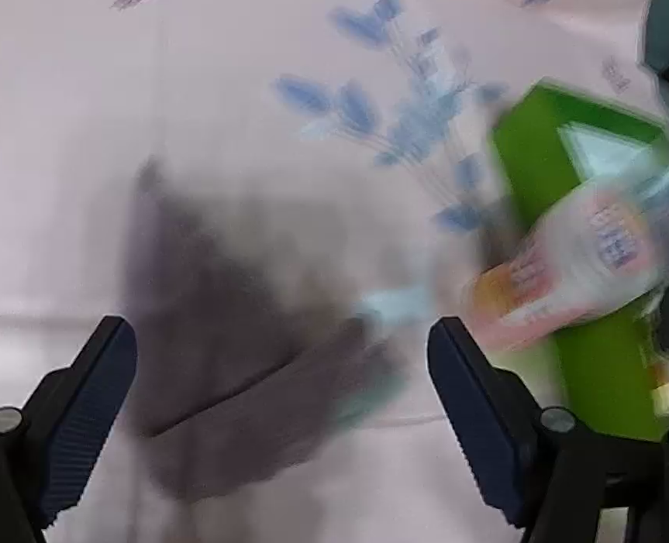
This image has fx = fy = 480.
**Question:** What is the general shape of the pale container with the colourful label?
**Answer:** The container appears roughly cylindrical, like a bottle.

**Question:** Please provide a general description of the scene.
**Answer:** Two dark gripper fingers extend over a pale surface decorated with a blue leaf pattern. A dark, greyish-purple piece of cloth lies between them, while a green box and a pale container with a colourful label are on the right. Much of the image is blurred, which suggests motion.

**Question:** Hey, which is nearer the camera, the pink tablecloth at pixel column 211, row 43 or point column 414, row 471? Reply in plain English.
**Answer:** In the comparison between the pink tablecloth at pixel column 211, row 43 and point column 414, row 471, the closer to the camera is point column 414, row 471.

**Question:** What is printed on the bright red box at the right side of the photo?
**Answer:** The box at the right side is green rather than red.

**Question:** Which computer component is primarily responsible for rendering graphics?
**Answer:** The graphics processing unit (GPU).

**Question:** between point column 269, row 71 and the dark purple-grey cloth at pixel column 234, row 338 which is further from camera
Reply in plain English.
**Answer:** Between the dark purple-grey cloth at pixel column 234, row 338 and point column 269, row 71, the one that lies farther from the camera is point column 269, row 71.

